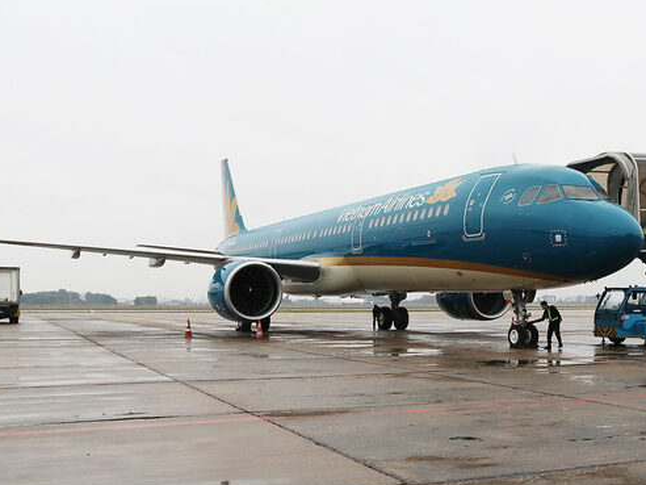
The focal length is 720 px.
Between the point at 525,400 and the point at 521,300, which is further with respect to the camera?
the point at 521,300

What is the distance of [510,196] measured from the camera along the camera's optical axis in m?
14.3

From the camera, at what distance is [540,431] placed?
5.82m

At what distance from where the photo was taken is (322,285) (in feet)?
72.2

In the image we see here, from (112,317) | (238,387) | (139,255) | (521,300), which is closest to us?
(238,387)

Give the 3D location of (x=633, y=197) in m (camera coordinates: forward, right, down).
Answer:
(15.09, 6.63, -0.95)

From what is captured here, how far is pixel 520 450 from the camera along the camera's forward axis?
5169mm

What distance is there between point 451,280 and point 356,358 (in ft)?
13.1

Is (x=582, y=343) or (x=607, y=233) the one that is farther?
(x=582, y=343)

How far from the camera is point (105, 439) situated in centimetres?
578

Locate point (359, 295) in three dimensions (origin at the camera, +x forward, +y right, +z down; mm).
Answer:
(21664, 1085, 1573)

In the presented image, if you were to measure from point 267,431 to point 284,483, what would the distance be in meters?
1.66

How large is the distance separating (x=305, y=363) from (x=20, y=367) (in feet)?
14.7

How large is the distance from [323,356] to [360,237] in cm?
668

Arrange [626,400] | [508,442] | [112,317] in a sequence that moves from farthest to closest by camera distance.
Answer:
[112,317], [626,400], [508,442]

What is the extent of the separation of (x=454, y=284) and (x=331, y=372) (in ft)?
20.4

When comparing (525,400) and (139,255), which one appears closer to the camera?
(525,400)

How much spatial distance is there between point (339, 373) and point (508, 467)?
5.79m

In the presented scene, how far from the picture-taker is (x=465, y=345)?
16.3 meters

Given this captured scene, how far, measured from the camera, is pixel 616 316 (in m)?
15.5

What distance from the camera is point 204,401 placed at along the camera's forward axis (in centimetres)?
769

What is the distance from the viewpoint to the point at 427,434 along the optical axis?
19.0 ft

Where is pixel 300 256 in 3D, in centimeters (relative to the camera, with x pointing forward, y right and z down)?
(2349, -73, 47)
